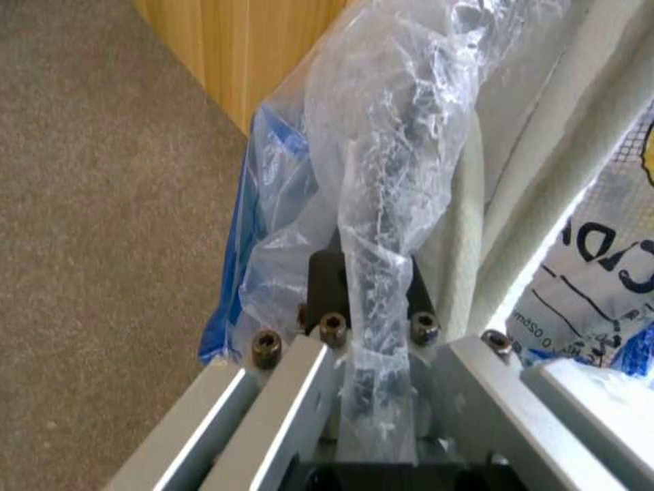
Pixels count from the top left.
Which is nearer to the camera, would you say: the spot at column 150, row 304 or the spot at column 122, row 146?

The spot at column 150, row 304

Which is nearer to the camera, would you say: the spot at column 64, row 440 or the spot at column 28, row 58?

The spot at column 64, row 440

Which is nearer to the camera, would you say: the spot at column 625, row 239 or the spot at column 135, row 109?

The spot at column 625, row 239

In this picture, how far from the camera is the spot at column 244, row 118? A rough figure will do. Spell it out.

Nineteen inches

